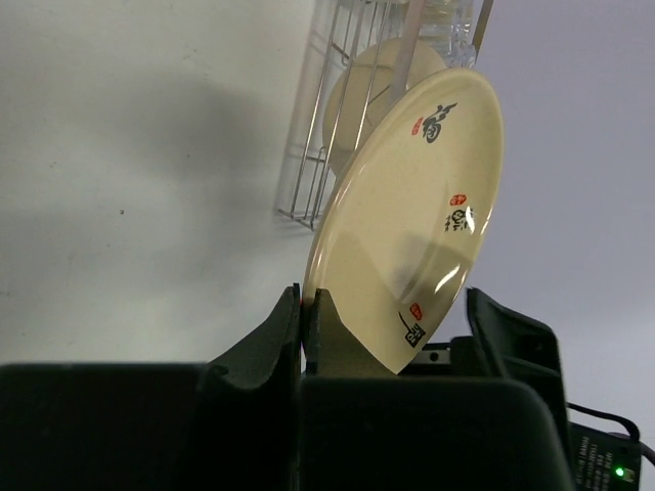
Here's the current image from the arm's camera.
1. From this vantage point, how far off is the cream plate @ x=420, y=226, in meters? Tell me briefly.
The cream plate @ x=420, y=226 is at a depth of 0.216 metres.
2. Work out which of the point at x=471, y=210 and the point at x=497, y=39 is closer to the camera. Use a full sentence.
From the camera's viewpoint, the closer of the point at x=471, y=210 and the point at x=497, y=39 is the point at x=471, y=210.
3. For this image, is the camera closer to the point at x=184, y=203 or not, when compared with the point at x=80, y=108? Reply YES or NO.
NO
